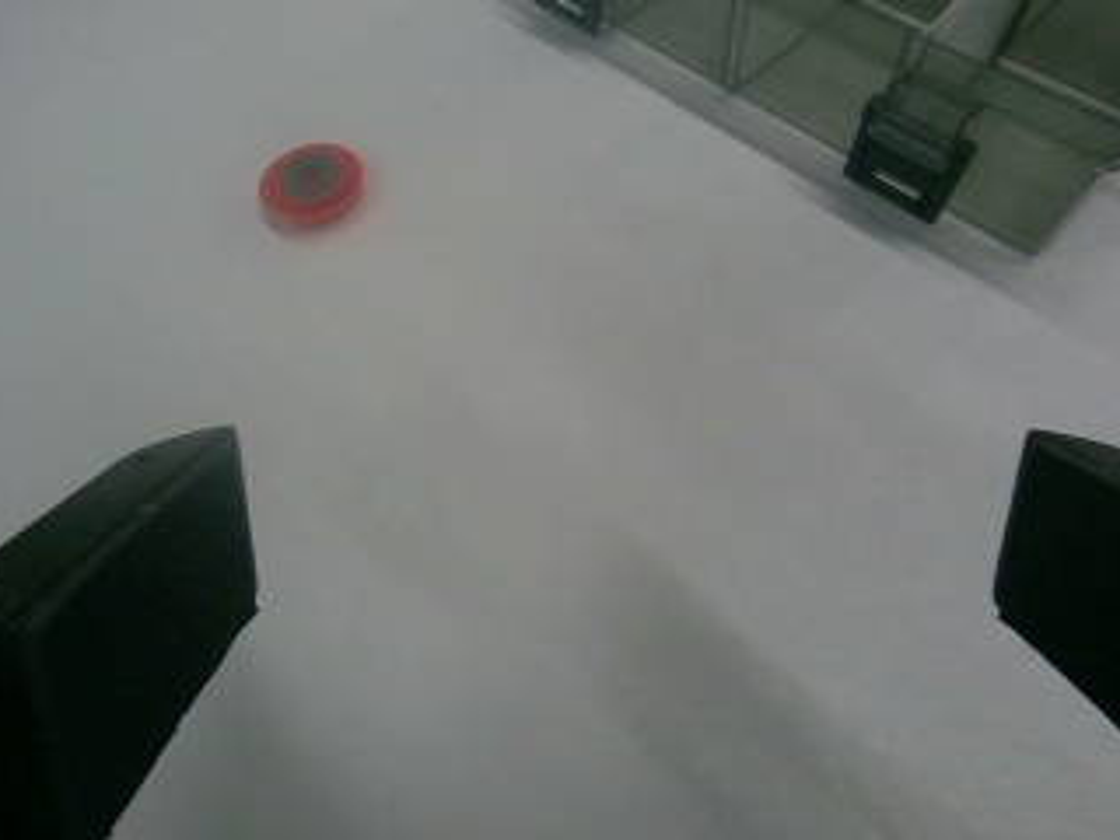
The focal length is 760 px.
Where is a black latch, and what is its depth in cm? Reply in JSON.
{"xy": [908, 162], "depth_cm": 18.3}
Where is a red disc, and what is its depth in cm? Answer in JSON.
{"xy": [316, 176], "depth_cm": 21.2}
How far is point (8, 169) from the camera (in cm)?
23.2
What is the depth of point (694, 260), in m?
0.198
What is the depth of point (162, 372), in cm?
19.3
